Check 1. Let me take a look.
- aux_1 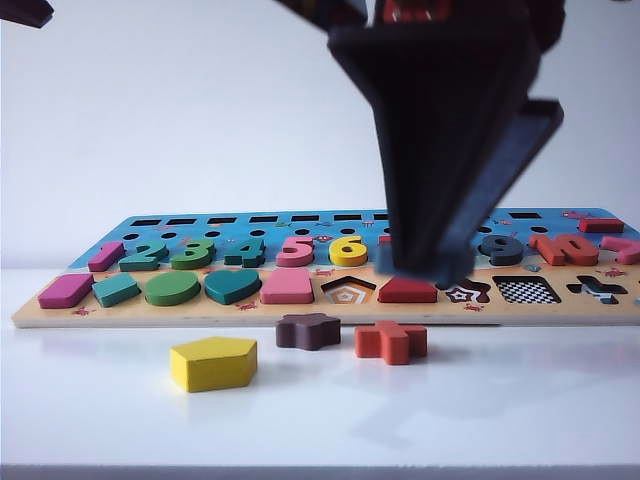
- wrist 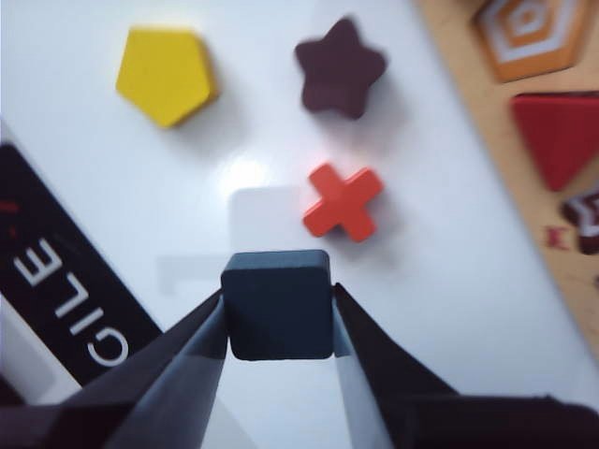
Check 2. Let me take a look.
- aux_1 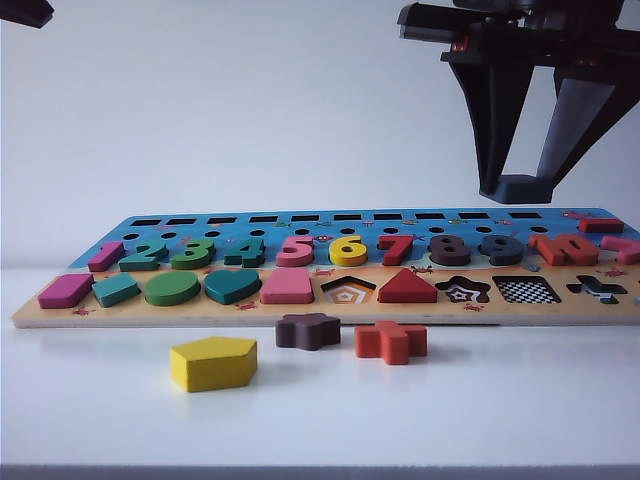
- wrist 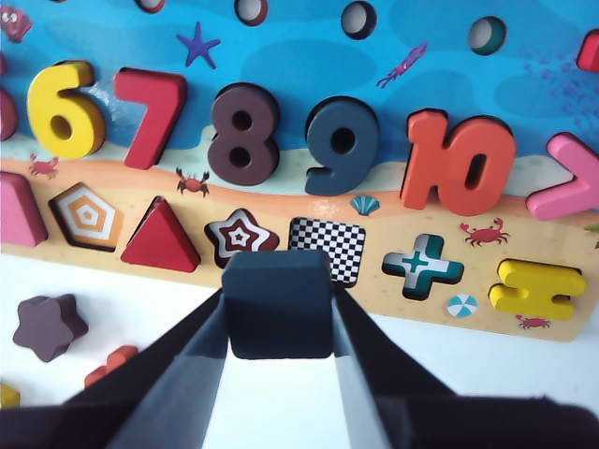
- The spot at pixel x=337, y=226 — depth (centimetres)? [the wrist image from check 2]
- 19.1 cm.
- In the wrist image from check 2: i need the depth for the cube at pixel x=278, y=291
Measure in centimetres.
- 11.0 cm.
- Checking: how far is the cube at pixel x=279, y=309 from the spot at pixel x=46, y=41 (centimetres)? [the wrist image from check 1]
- 14.1 cm.
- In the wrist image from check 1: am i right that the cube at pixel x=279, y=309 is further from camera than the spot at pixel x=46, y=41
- No.
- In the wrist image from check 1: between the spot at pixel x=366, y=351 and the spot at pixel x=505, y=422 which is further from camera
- The spot at pixel x=366, y=351.
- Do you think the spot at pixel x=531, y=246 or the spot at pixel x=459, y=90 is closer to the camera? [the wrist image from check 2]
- The spot at pixel x=459, y=90.
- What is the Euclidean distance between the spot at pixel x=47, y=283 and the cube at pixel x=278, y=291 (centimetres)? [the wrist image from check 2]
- 17.5 cm.
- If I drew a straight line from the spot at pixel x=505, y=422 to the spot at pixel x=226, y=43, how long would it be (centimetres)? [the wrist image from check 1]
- 15.7 cm.
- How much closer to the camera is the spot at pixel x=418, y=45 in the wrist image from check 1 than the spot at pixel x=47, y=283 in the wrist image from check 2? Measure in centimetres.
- 6.9 cm.
